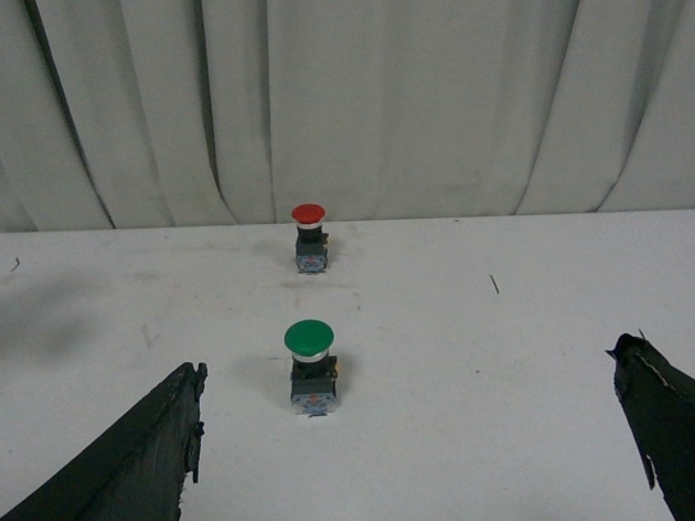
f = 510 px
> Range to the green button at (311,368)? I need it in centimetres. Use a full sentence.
The distance between the lens and the green button at (311,368) is 39.6cm.
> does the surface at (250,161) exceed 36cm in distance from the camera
Yes.
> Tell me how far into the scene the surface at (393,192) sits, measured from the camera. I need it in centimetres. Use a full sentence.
The distance between the lens and the surface at (393,192) is 68.5cm.
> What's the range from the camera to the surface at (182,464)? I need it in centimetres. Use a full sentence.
The depth at the surface at (182,464) is 9.1cm.
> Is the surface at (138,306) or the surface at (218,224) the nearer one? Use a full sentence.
Weighing the surface at (138,306) against the surface at (218,224) for camera distance, the nearer is the surface at (138,306).
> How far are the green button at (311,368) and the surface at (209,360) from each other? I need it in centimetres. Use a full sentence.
The distance from the green button at (311,368) to the surface at (209,360) is 14.1cm.
